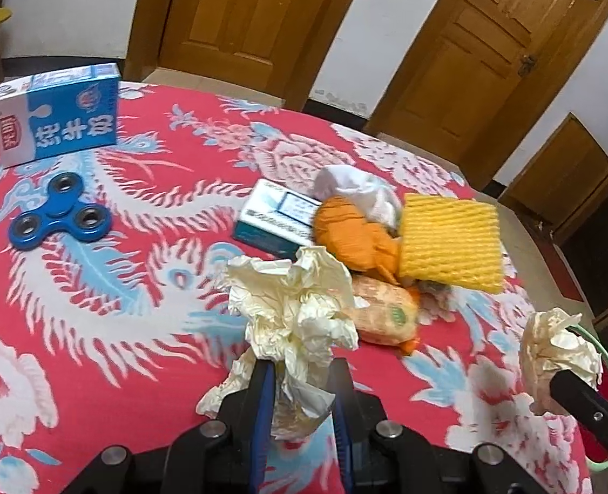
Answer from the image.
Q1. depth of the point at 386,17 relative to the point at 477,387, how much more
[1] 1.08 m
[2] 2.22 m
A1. 1

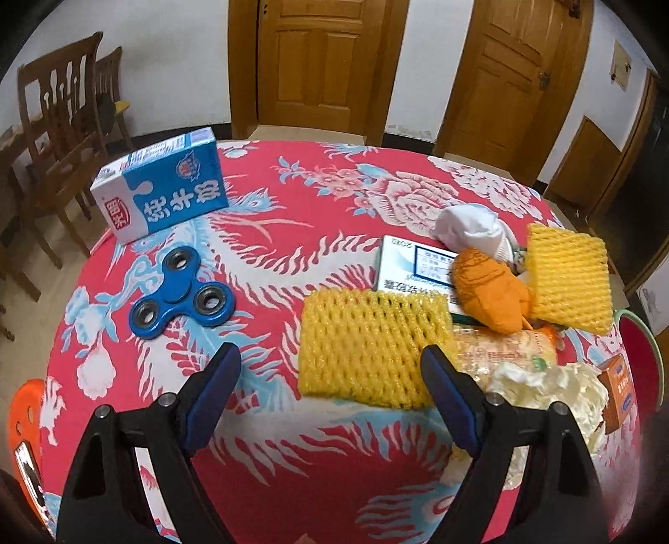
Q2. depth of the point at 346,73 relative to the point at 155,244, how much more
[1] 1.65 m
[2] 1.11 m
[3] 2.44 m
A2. 2

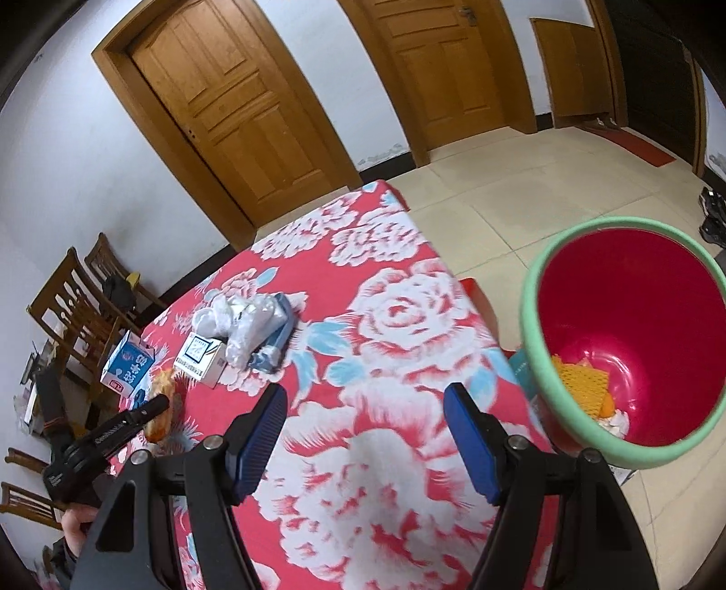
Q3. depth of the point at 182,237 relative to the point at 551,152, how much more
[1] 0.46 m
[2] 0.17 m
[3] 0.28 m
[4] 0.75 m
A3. 1

